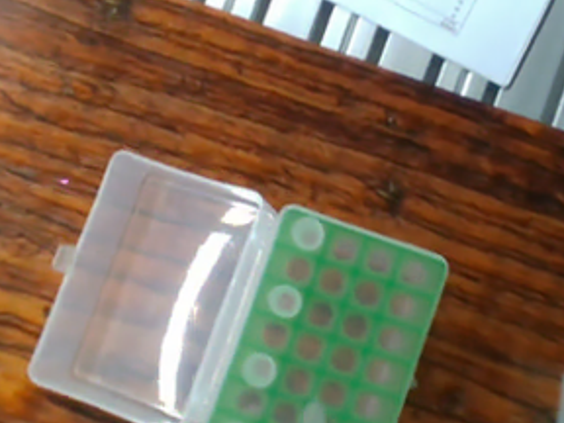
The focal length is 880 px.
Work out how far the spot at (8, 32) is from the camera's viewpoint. 22.9 inches.
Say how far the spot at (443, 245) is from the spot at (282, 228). 6.6 inches.
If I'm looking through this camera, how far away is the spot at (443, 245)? 21.9 inches.
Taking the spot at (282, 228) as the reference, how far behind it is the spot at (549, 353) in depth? 4.9 inches.
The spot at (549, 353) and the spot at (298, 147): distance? 8.0 inches.
